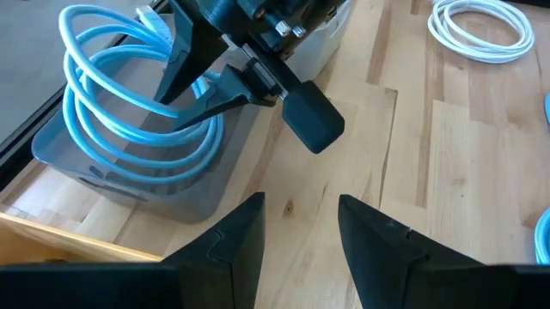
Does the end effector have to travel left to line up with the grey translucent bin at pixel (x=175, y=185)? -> Yep.
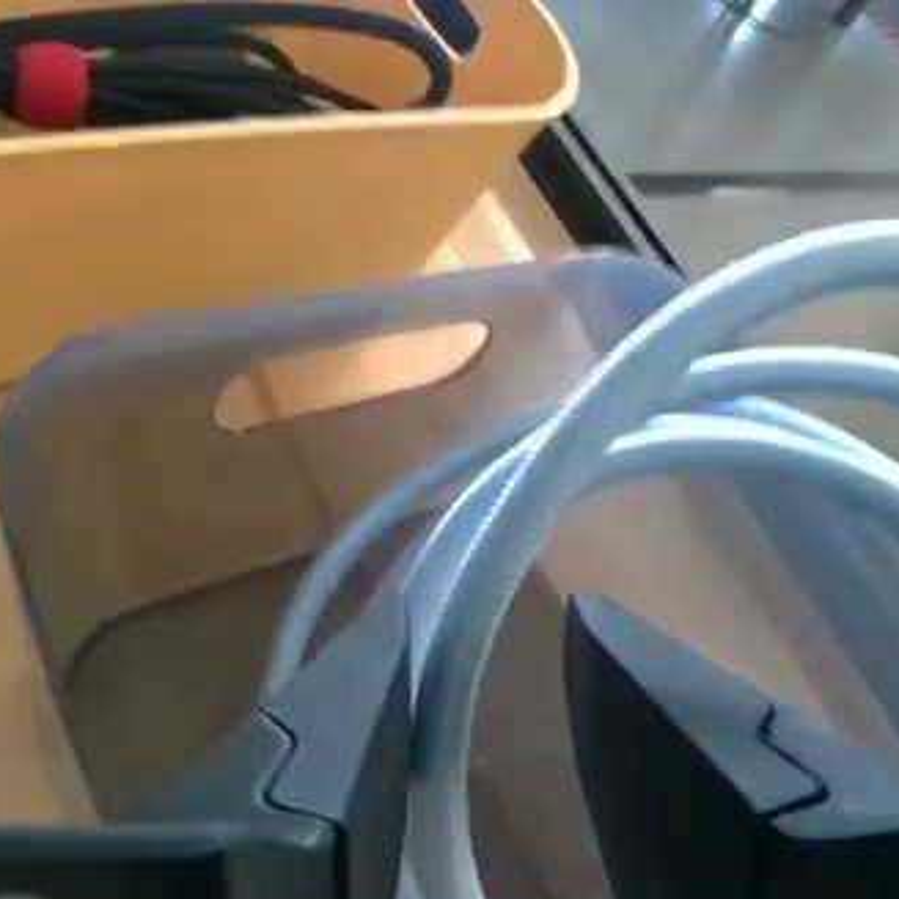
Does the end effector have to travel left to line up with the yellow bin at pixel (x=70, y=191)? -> Yep.
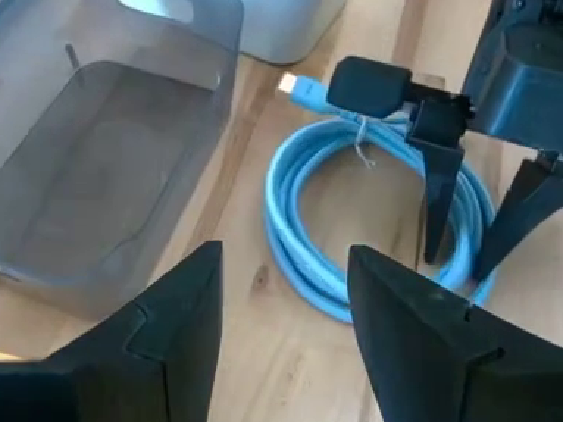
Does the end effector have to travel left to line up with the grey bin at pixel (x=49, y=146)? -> Yep.
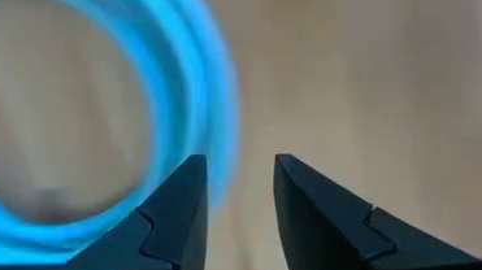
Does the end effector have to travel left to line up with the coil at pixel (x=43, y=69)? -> Yep.
